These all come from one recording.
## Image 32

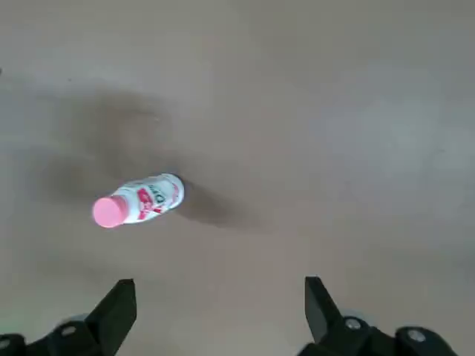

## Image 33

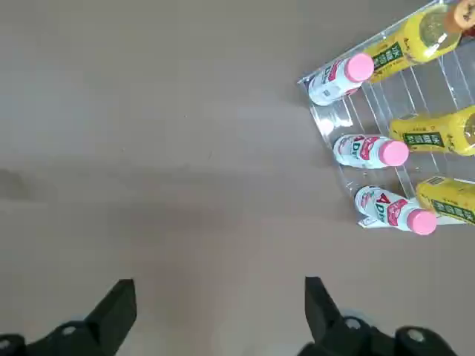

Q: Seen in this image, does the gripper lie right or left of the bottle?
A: left
